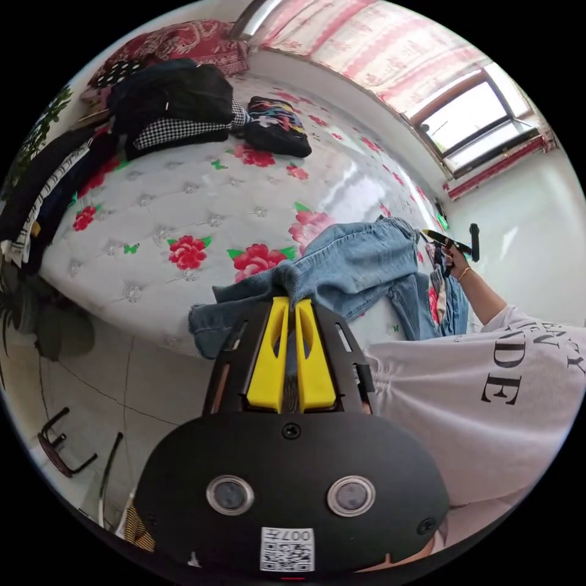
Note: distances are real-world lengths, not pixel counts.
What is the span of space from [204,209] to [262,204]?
0.16 metres

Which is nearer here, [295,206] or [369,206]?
[295,206]

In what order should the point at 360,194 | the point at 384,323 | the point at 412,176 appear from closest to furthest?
the point at 384,323, the point at 360,194, the point at 412,176

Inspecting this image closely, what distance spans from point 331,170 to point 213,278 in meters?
0.70

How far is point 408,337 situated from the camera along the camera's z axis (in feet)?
1.92

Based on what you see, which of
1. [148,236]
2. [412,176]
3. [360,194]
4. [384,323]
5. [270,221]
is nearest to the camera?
[148,236]

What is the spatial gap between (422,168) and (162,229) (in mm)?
2625

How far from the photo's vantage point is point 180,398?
87.7cm

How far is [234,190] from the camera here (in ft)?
1.35

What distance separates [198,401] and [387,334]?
3.928 feet

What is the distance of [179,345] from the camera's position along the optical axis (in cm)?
29.2

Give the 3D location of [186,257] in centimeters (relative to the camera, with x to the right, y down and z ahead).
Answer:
(-23.3, -8.6, 32.3)

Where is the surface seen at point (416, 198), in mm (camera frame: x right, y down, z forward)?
(1184, -962, 1241)

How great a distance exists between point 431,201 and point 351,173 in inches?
76.18

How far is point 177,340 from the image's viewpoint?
28.8 cm

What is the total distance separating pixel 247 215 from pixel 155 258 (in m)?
0.25

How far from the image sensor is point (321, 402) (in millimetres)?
61

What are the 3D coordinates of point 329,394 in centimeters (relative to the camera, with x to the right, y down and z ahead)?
(1.5, 4.0, 6.3)

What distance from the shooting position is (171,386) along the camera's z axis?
34.18 inches

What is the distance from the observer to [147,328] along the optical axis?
0.850 feet

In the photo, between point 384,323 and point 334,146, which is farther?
point 334,146

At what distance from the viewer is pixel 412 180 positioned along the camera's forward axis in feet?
4.65

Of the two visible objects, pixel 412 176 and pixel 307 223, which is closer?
pixel 307 223
